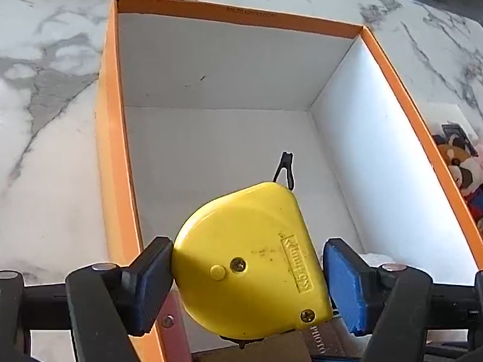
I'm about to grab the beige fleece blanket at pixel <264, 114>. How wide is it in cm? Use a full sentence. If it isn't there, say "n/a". n/a
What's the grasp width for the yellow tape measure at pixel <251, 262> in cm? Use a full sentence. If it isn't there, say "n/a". A gripper closing on the yellow tape measure at pixel <251, 262> needs an opening of about 4 cm.
